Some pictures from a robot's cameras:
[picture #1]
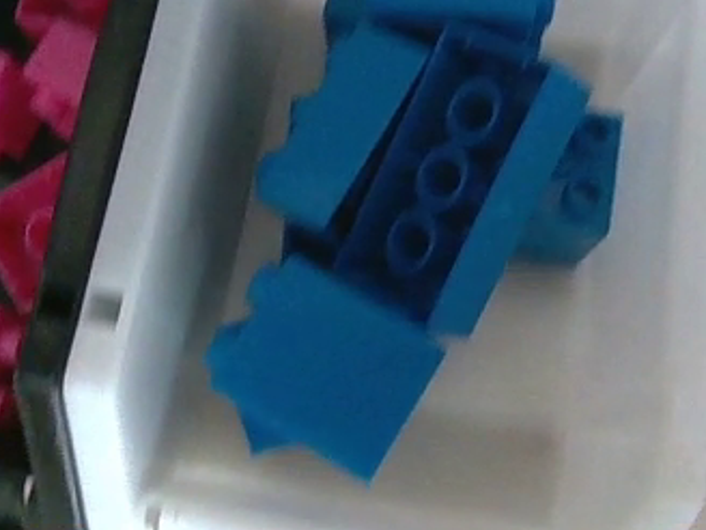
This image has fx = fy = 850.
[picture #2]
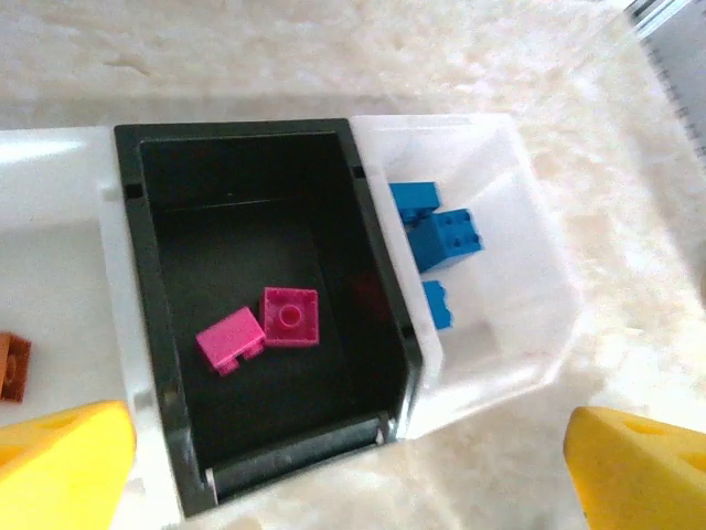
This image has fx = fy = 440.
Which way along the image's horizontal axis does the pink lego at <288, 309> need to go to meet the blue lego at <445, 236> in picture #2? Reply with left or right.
right

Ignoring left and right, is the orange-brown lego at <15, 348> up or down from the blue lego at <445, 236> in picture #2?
down

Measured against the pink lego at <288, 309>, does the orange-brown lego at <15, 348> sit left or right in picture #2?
left

